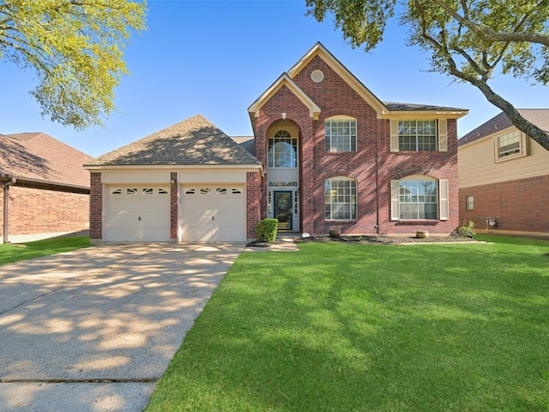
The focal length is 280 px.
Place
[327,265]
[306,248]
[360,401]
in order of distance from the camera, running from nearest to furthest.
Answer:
[360,401] → [327,265] → [306,248]

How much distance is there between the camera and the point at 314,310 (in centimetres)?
402

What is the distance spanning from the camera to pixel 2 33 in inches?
433

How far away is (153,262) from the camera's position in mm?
7589

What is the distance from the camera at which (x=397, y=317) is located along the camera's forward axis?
3.81 m

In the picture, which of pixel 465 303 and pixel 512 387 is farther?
pixel 465 303

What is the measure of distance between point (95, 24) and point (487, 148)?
23.0 m

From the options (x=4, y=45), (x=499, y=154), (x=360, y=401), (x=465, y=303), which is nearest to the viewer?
(x=360, y=401)

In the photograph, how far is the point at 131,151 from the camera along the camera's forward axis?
12.2 meters

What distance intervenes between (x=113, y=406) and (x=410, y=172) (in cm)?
1494

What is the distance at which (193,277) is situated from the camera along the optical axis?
6.02 meters

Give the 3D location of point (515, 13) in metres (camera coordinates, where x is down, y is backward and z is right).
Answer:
(-7.28, -10.61, 9.09)

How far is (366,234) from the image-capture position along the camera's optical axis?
13.9m

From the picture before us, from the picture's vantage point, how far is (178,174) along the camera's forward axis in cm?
1157

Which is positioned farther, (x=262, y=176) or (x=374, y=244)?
(x=262, y=176)

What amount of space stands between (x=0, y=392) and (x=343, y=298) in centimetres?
408

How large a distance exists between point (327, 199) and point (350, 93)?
5546 mm

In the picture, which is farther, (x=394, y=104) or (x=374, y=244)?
(x=394, y=104)

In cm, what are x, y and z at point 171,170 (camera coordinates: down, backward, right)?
(-149, -1155, -432)

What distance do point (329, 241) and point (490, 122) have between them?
1668 cm

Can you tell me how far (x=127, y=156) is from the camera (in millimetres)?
11886

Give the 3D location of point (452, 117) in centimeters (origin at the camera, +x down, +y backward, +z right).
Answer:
(-453, -1431, 904)

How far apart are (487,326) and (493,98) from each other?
9.48 metres
